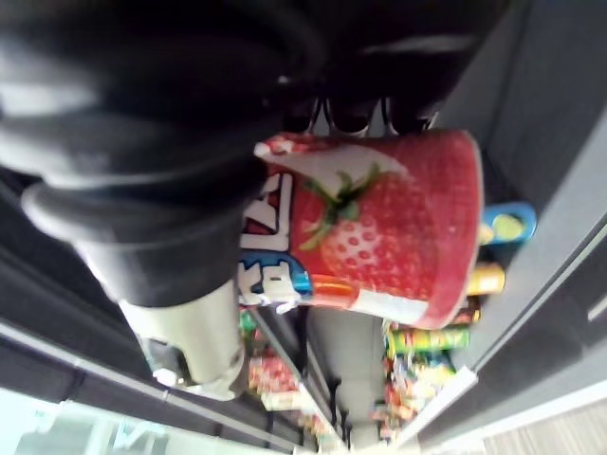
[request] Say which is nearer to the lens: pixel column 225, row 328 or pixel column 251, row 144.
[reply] pixel column 251, row 144
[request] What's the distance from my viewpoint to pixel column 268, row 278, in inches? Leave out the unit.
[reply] 3.5
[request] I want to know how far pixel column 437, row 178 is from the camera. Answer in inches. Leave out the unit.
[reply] 3.2
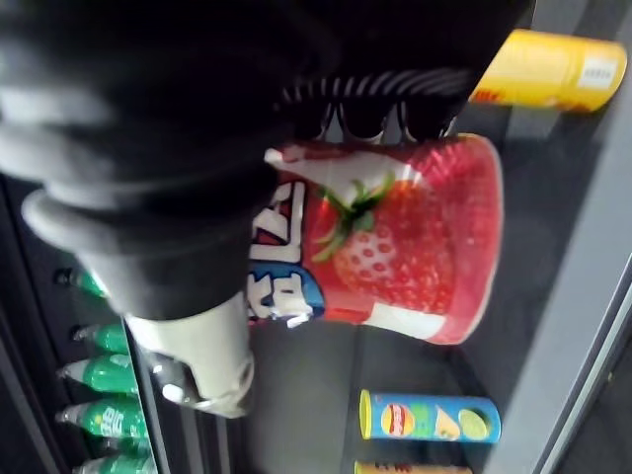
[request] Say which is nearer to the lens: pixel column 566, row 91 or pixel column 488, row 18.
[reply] pixel column 488, row 18
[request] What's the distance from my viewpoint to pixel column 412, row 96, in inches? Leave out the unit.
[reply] 3.3
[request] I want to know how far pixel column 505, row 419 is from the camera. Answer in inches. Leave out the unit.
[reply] 15.1
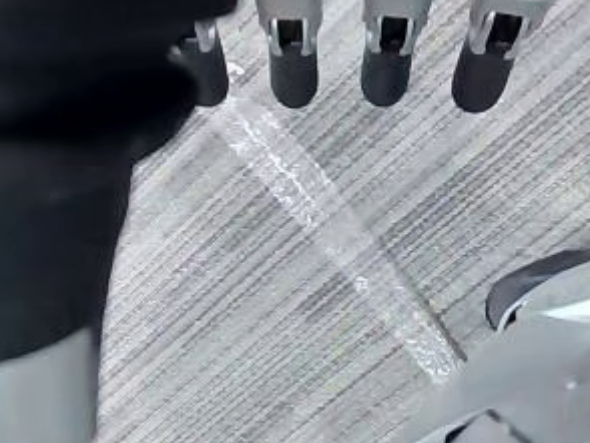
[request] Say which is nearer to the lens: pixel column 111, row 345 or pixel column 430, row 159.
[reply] pixel column 430, row 159
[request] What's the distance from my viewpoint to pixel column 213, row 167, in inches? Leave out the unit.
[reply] 26.4
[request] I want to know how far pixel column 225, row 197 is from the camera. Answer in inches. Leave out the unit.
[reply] 26.2
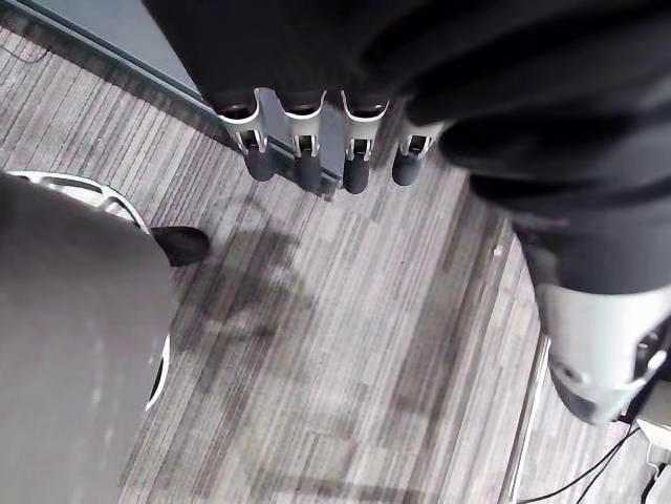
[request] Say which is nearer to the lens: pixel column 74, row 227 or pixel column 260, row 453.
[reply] pixel column 74, row 227
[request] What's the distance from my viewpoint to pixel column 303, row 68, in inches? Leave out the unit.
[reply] 2.9
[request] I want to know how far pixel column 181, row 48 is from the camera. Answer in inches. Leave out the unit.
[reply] 2.9
